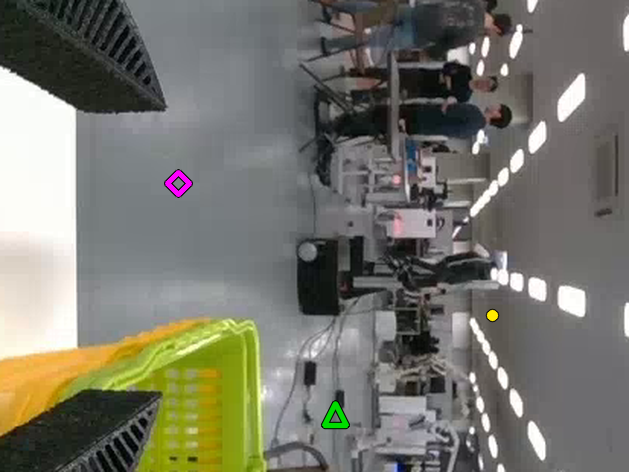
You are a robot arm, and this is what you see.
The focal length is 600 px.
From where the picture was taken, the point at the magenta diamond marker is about 2.61 metres away.
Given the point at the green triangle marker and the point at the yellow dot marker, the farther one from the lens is the point at the yellow dot marker.
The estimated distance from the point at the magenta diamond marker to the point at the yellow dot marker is 7.08 metres.
